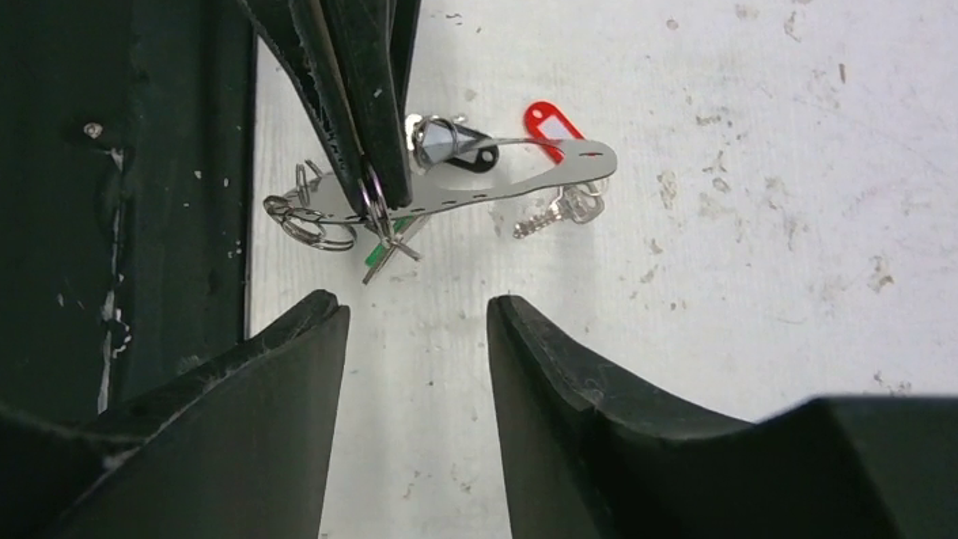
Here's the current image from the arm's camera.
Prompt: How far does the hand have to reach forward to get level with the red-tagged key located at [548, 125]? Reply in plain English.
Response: The axial distance from the jaws to the red-tagged key located at [548, 125] is 17.4 cm.

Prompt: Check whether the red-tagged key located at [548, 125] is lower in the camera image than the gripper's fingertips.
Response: No.

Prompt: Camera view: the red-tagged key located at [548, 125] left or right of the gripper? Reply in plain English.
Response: In this image, the red-tagged key located at [548, 125] sits on the gripper's right.

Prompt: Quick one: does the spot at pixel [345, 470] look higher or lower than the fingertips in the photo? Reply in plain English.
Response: In the photo, the spot at pixel [345, 470] appears lower than the fingertips.

